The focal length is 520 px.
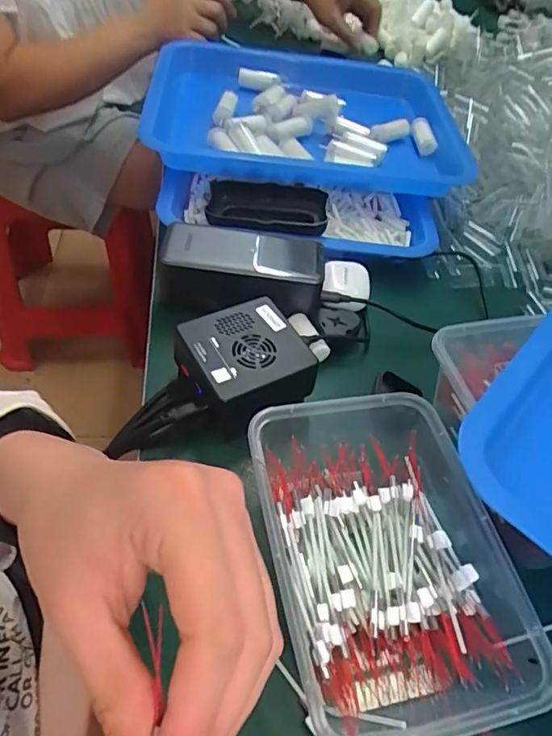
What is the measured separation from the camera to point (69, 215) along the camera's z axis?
90.6 centimetres

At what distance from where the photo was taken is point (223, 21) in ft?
2.29

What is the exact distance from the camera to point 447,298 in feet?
1.66

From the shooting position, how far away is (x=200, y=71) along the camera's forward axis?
60.1 centimetres

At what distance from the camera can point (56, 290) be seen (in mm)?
1368

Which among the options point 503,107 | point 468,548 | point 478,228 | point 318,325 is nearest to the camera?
point 468,548

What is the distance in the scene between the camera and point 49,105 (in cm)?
72.9

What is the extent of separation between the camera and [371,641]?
0.897 feet

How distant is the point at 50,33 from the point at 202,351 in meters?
0.62

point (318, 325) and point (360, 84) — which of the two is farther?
point (360, 84)

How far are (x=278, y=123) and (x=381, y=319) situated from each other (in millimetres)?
250

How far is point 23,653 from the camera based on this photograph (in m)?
0.41

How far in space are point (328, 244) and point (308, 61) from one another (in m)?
0.30

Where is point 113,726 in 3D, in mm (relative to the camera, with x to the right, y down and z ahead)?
(-42, 94, 135)

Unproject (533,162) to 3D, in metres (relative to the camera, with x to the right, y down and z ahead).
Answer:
(0.279, -0.222, 0.561)

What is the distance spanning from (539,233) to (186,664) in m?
0.53

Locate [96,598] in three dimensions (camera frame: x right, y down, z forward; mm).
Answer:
(-52, 67, 151)

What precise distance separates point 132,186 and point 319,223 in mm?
565

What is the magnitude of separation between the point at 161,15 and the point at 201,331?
54.5cm

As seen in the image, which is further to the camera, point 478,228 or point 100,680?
point 478,228

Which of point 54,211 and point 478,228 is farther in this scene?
point 54,211

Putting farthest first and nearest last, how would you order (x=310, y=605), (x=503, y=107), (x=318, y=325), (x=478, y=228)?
(x=503, y=107)
(x=478, y=228)
(x=318, y=325)
(x=310, y=605)

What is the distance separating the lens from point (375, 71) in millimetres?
664
